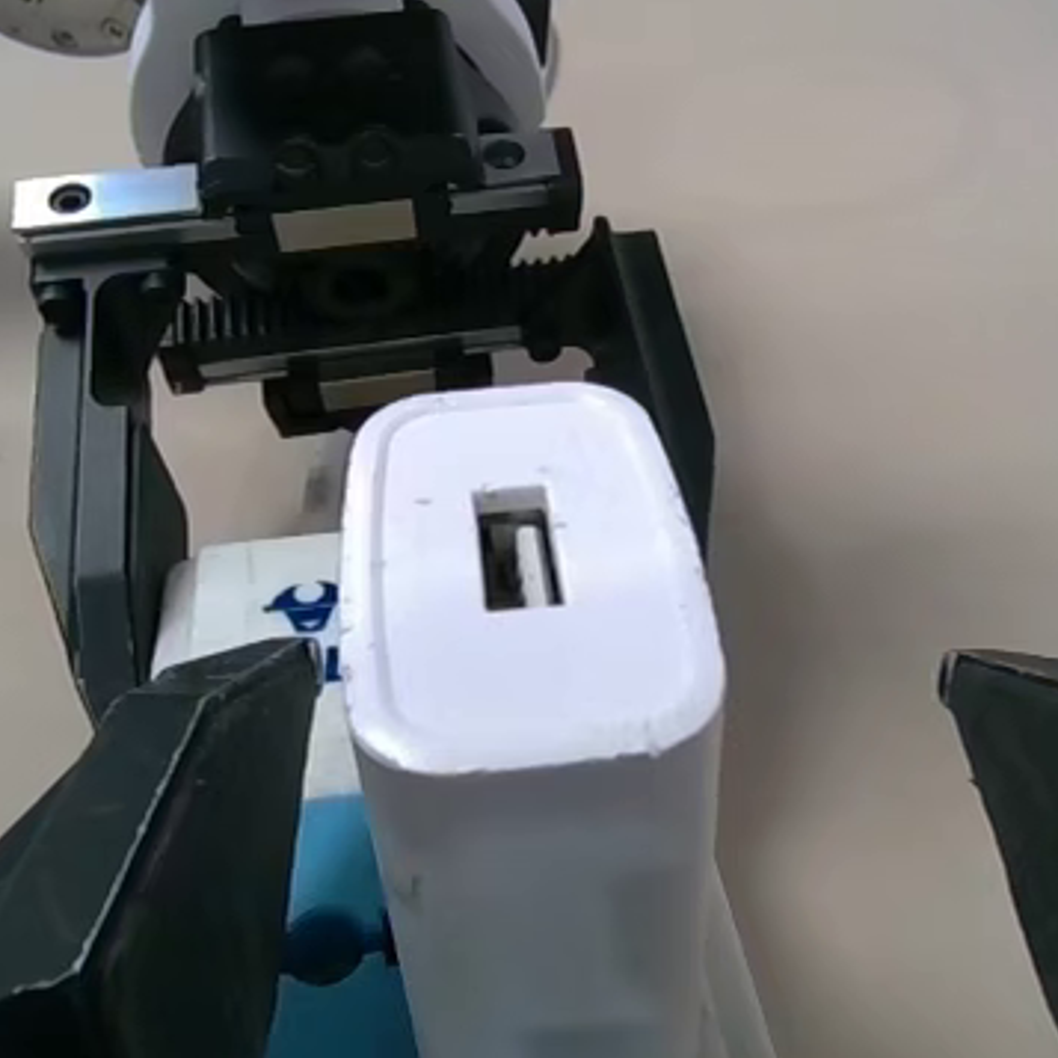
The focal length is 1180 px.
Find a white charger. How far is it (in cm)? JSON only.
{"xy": [531, 632], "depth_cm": 8.7}
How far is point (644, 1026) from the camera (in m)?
0.09
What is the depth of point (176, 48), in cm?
16.4
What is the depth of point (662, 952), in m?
0.09
